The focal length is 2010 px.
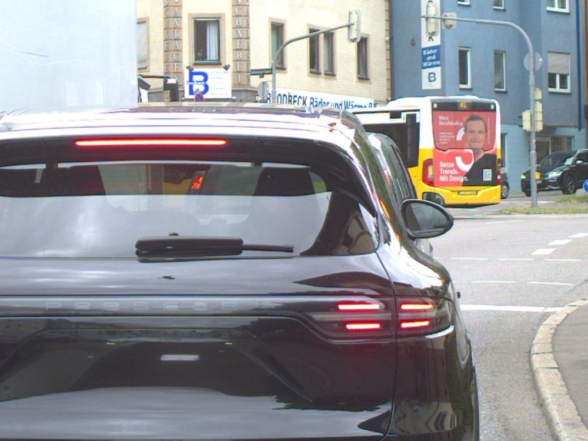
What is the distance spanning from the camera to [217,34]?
74.1 meters

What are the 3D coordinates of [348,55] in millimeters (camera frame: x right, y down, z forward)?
(2020, -6089, 74870)

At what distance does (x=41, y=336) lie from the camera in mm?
5546

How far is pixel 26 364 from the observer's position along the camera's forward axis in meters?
5.55

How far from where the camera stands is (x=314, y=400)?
5.47 m

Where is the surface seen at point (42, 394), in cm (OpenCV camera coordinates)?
(-68, 47, 540)

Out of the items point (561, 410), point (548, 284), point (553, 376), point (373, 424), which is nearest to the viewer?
point (373, 424)

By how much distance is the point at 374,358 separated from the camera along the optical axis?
5571 mm

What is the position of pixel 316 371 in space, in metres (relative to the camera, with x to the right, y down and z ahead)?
(0.06, 0.41, 5.54)

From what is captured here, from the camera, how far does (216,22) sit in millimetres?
74153

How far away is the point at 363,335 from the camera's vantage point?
5651mm

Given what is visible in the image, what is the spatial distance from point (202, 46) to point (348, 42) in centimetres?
805

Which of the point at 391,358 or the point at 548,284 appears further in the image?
the point at 548,284

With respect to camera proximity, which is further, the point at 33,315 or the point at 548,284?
the point at 548,284

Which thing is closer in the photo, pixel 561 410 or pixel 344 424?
pixel 344 424

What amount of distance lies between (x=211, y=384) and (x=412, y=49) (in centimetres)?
7375

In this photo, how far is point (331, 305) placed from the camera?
560cm

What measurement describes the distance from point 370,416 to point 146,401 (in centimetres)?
62

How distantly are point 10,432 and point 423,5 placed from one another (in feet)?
242

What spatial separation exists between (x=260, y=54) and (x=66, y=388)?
209ft

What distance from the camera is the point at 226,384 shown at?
561 cm

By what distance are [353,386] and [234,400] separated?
0.33m

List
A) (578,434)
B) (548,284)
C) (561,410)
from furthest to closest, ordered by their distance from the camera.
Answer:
(548,284) → (561,410) → (578,434)
